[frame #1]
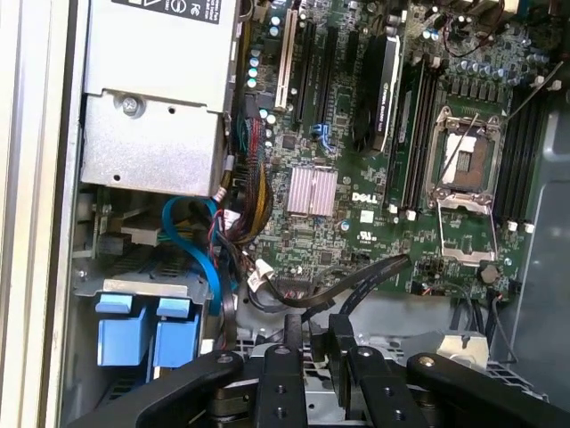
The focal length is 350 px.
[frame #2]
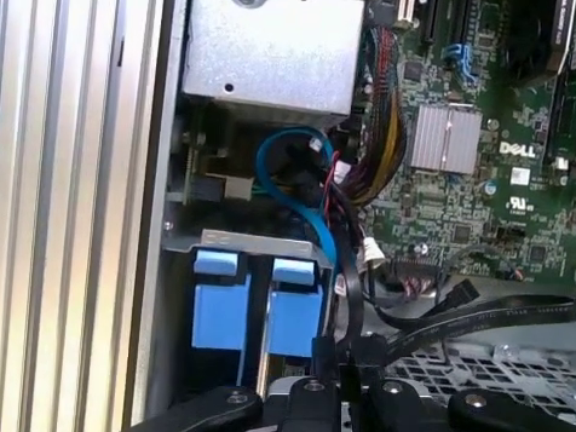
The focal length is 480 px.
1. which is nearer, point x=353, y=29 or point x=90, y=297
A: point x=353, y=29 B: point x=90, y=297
A
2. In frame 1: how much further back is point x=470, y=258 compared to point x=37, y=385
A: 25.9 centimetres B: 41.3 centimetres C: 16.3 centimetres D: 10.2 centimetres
C
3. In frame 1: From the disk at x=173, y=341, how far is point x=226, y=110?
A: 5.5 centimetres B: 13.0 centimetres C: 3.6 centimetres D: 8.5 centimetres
B
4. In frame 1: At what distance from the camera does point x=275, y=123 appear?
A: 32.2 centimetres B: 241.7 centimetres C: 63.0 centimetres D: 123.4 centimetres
A
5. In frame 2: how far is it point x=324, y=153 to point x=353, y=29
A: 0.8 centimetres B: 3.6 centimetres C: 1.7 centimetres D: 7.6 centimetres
D
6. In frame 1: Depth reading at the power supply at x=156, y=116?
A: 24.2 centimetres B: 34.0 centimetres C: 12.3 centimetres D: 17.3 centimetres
D
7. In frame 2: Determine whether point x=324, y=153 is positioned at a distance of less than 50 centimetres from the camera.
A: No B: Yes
B
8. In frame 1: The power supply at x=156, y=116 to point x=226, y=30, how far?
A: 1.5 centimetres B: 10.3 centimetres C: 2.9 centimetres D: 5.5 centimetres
D
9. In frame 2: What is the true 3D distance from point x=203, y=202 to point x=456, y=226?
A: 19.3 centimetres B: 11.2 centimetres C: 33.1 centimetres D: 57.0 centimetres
A
